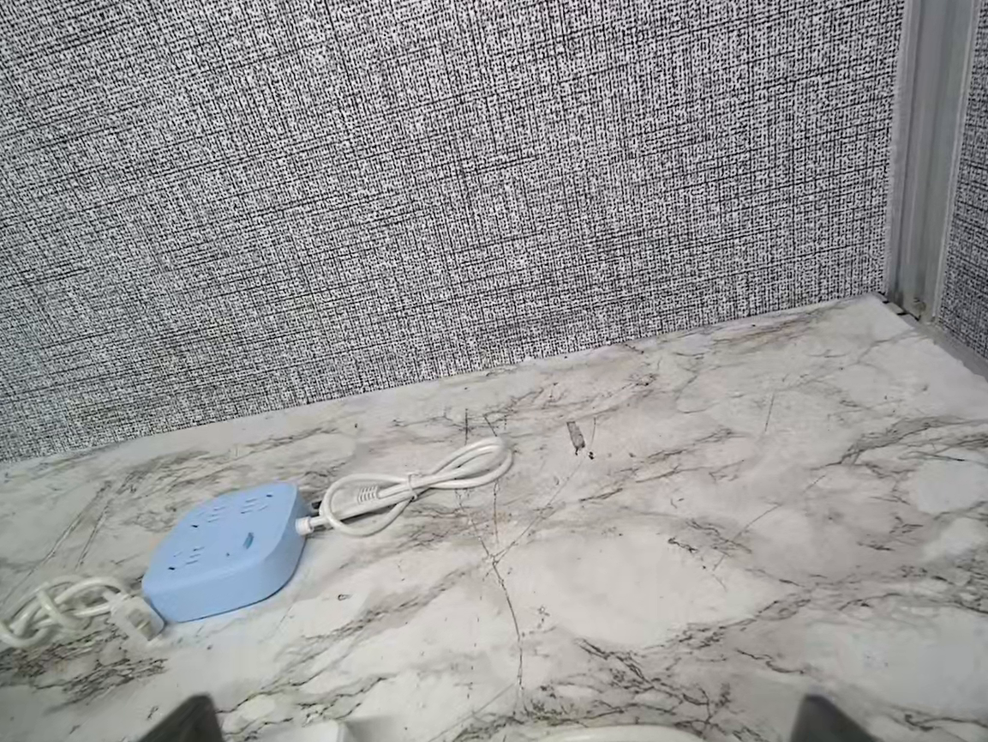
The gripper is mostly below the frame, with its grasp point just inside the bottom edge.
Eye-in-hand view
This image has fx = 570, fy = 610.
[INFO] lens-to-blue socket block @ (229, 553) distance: 40 centimetres
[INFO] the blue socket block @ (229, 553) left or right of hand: left
